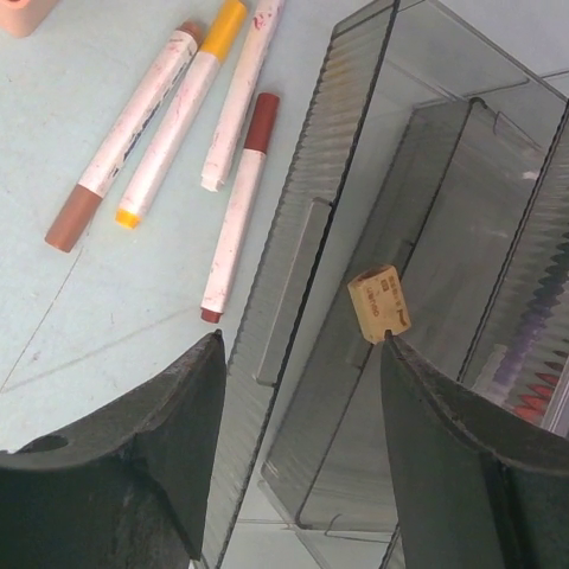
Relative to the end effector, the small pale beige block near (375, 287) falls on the right.
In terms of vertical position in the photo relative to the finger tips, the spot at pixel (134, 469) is further down.
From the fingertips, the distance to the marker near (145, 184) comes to 13.5 cm.
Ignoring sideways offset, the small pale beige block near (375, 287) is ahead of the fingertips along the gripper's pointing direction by 6.8 cm.
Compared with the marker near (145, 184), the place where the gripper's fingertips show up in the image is lower.
